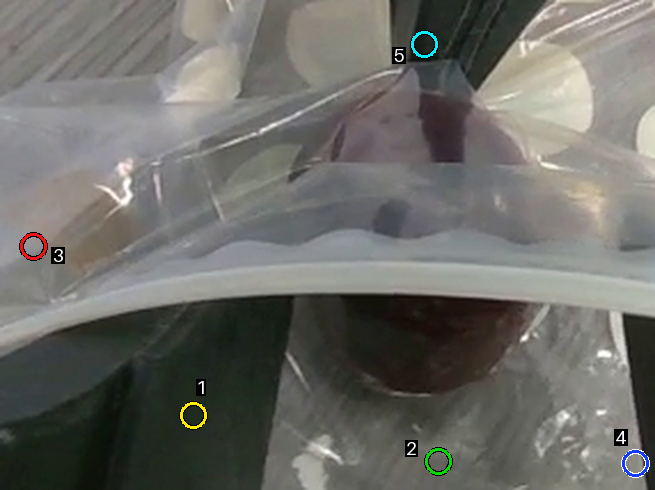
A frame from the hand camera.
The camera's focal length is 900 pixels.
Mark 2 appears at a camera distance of 6.7in.
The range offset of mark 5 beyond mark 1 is 1.8in.
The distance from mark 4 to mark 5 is 3.6in.
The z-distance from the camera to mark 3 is 7.1in.
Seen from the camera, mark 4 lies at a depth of 6.7in.
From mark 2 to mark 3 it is 3.4in.
